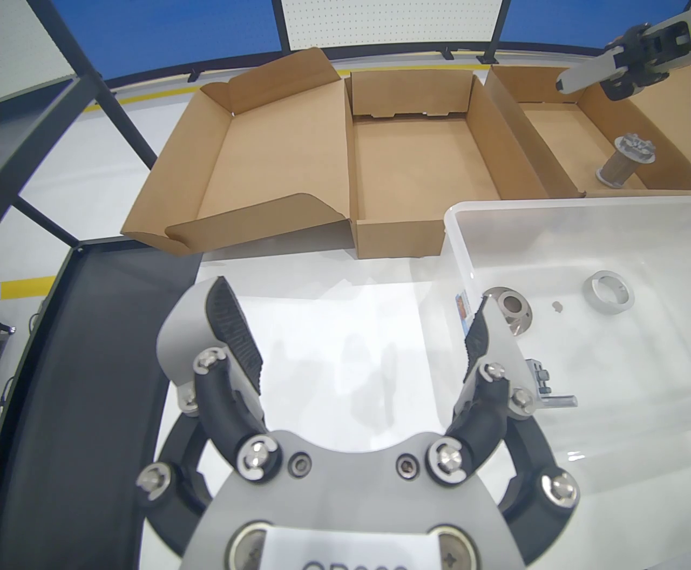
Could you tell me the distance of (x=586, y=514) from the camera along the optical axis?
0.187 meters

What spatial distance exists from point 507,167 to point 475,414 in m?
0.373

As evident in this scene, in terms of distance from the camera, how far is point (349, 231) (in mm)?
328

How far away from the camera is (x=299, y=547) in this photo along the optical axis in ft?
0.155

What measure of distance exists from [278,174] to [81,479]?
0.488 m

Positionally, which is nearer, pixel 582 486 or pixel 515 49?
pixel 582 486

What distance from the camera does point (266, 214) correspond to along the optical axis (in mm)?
247

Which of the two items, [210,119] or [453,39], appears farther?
[453,39]

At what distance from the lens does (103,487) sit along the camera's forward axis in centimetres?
30.9

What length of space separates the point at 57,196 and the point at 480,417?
1.259 metres

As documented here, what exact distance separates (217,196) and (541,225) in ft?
1.223

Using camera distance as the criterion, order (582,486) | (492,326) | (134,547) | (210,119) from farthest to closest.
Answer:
(210,119) → (134,547) → (582,486) → (492,326)

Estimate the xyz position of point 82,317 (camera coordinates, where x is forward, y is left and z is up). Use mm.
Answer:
(450, 475, -56)

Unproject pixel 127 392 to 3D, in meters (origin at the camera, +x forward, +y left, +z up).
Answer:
(0.367, 0.314, -0.157)

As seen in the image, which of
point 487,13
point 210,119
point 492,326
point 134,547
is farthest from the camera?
point 487,13

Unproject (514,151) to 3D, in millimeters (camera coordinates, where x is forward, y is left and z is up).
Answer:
(314, -221, 171)

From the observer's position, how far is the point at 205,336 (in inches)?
3.38

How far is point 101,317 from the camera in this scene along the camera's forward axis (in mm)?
443

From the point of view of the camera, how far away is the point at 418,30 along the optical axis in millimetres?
1193

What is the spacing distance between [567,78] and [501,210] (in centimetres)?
16.1

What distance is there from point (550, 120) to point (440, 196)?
0.998 ft

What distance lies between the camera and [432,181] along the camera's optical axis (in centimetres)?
35.9

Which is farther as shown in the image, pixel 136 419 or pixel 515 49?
pixel 515 49
